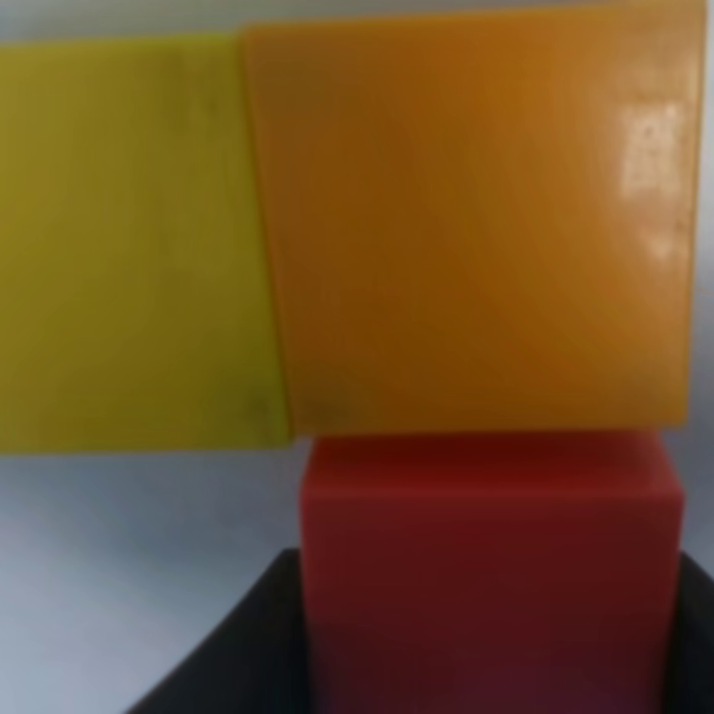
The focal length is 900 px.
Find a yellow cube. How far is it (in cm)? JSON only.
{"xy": [121, 246], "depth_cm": 9.0}
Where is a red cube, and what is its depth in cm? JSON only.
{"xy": [493, 565], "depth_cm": 9.9}
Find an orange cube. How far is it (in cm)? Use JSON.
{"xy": [470, 223], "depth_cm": 8.5}
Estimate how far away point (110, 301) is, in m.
0.09
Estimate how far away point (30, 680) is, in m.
0.16
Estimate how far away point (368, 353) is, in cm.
9.0
